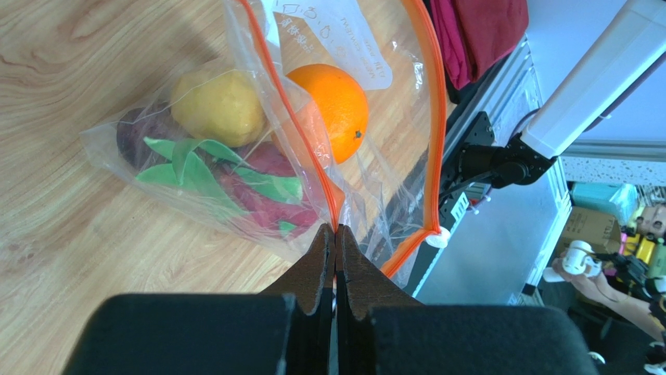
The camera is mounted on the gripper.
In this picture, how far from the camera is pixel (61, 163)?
That's 25 centimeters.

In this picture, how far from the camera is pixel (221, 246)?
That's 34 centimeters.

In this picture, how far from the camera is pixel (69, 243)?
That's 26 centimeters.

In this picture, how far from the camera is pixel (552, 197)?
That's 88 centimeters.

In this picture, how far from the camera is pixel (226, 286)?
That's 35 centimeters.

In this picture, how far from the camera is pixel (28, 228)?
That's 24 centimeters.

